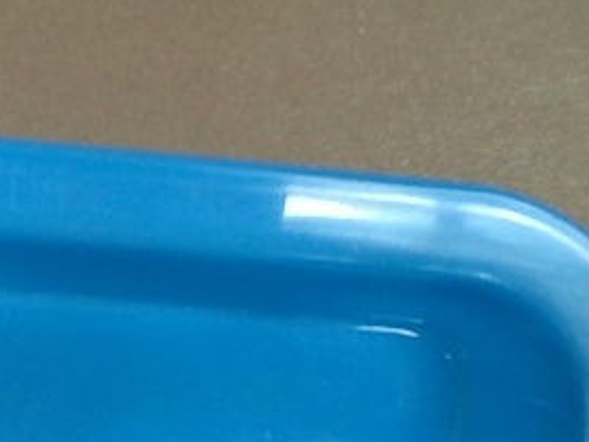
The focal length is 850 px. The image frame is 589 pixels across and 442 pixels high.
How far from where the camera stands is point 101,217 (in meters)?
0.122

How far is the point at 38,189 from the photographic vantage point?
0.120m

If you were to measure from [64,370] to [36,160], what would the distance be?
0.155 ft

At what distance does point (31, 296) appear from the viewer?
0.488 ft

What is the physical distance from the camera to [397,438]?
157 millimetres

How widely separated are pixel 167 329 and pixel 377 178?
4.9cm

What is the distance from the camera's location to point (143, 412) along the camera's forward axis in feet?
0.497

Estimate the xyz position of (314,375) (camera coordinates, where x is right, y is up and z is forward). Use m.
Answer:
(0.004, -0.028, 0.156)

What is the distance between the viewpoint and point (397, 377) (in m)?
0.157

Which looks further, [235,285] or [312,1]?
[312,1]

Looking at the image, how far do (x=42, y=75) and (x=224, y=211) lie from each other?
0.053m

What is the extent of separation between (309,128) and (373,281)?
0.128ft

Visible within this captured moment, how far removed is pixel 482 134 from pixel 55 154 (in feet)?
0.271

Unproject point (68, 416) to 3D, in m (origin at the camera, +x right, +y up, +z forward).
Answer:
(-0.041, -0.036, 0.150)

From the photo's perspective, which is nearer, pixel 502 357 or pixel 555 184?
pixel 502 357

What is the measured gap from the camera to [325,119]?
0.532 ft

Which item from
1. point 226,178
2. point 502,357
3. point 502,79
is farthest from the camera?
point 502,79

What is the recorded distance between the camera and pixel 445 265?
13.0 centimetres

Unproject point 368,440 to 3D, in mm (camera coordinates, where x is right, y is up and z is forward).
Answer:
(14, -41, 156)

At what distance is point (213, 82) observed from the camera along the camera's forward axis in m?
0.160

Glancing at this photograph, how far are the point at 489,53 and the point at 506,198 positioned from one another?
44 millimetres

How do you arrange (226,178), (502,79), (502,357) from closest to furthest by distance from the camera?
(226,178)
(502,357)
(502,79)
